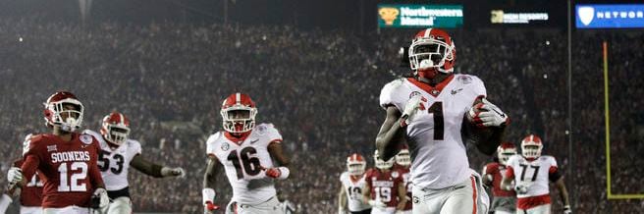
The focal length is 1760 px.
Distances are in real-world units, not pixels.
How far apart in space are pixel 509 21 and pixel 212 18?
8.90 m

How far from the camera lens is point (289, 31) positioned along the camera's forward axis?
44.3 metres

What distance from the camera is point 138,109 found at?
41406mm

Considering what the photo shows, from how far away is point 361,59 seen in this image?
1710 inches

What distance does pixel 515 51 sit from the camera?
1711 inches

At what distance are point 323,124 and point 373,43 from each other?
12.8 ft

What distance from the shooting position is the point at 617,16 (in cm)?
3659

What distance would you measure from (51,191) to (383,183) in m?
8.89

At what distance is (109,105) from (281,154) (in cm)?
3113

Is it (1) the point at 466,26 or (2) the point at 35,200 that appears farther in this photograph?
(1) the point at 466,26

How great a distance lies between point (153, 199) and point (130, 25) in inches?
338

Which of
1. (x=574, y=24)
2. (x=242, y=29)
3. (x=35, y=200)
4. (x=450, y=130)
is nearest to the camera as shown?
(x=450, y=130)

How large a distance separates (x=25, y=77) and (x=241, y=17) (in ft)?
19.5

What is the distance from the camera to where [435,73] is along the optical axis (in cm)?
680

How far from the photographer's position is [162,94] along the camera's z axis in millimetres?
42156

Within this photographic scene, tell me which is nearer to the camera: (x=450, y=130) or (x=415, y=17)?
(x=450, y=130)

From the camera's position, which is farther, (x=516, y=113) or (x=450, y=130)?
(x=516, y=113)

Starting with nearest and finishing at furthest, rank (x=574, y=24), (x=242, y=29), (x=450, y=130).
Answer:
(x=450, y=130) → (x=574, y=24) → (x=242, y=29)

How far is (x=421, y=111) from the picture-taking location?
6742mm

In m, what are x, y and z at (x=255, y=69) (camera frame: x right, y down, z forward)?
(-1.62, -0.93, 43.00)

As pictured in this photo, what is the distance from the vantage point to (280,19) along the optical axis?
146 ft

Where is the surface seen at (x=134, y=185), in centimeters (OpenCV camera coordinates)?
(-400, 166, 3737)

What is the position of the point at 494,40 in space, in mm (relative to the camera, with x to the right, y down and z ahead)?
(4316, -1660, 44000)
